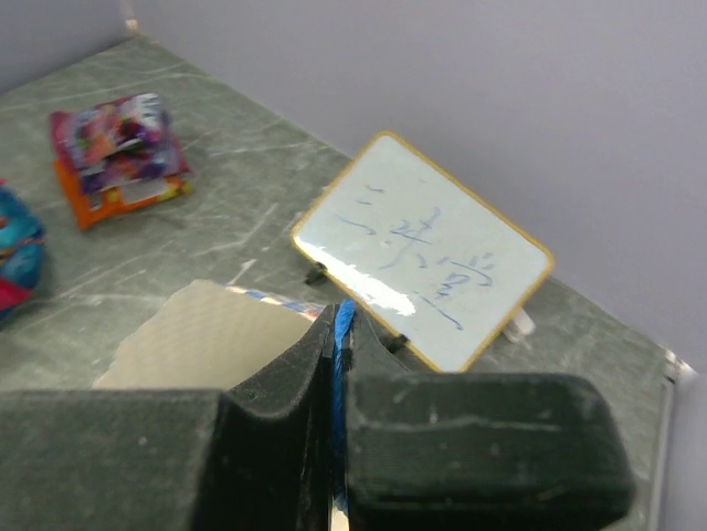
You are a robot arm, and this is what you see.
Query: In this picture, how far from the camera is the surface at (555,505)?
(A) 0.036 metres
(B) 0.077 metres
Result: A
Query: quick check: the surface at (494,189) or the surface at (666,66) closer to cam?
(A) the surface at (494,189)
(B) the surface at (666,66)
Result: B
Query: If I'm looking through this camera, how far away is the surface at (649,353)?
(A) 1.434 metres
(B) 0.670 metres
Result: B
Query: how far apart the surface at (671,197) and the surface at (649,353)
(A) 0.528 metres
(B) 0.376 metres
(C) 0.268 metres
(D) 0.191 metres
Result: C
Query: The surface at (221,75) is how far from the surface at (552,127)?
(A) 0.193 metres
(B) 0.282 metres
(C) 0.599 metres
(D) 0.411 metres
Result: C
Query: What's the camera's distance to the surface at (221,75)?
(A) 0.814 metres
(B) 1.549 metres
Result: A
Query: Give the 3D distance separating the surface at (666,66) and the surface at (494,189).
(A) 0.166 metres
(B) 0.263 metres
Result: B
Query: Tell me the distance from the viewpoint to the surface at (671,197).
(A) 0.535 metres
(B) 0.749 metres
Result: A
